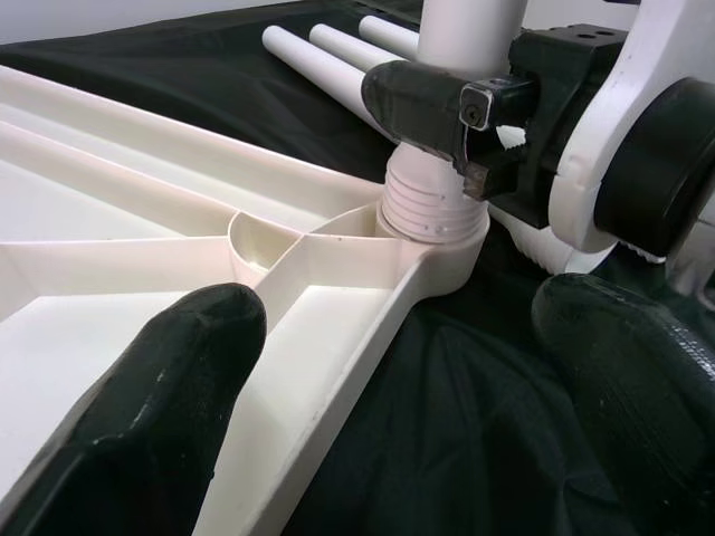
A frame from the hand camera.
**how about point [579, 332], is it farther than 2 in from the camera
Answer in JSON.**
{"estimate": true}

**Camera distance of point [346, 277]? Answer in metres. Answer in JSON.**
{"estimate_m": 0.205}

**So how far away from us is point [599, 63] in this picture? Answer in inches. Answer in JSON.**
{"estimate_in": 4.2}

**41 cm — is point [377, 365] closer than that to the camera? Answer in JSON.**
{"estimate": true}

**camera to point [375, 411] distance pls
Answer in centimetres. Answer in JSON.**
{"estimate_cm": 16.7}

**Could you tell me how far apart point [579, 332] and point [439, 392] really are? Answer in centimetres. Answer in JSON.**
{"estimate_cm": 10.0}

